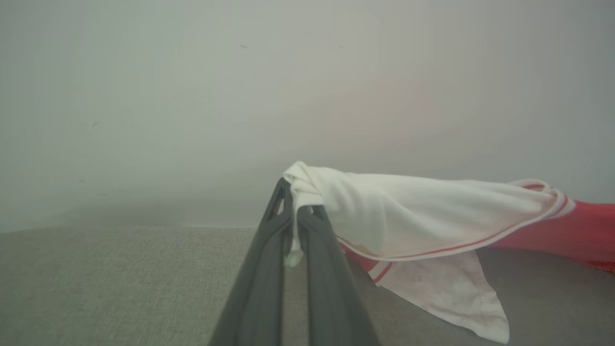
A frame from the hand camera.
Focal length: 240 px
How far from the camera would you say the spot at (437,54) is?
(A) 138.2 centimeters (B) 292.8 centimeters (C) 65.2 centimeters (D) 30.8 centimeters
D
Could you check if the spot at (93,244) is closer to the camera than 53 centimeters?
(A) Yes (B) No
A
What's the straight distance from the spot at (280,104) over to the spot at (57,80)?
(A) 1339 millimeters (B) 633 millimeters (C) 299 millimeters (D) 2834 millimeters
C
